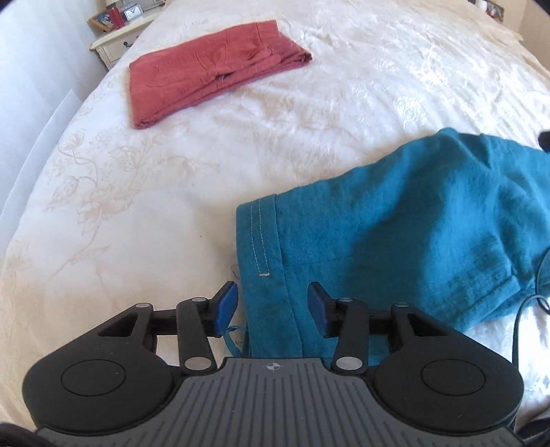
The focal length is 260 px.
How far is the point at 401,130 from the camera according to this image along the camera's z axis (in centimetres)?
27.9

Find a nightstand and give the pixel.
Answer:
(116, 37)

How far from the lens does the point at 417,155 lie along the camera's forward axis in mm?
236

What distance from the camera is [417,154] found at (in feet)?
0.778

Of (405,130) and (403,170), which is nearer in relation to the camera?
(403,170)

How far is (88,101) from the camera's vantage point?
351 millimetres

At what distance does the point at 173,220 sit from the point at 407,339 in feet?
0.743

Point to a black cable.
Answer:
[526, 303]

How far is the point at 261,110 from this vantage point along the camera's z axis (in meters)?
0.313

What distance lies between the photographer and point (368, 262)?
0.645ft

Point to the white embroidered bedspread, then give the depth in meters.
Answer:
(343,102), 0.305 meters

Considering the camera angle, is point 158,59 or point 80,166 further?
point 158,59

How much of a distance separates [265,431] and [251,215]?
18.5 cm

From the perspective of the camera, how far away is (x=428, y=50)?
15.05 inches

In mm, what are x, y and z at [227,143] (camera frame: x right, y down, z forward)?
(-55, -103, 285)

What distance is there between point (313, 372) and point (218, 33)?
0.549 meters

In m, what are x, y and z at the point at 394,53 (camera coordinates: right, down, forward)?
(0.237, -0.349, 0.370)

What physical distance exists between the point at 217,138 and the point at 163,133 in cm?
7.9

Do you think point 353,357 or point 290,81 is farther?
point 290,81

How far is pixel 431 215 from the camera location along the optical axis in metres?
0.202
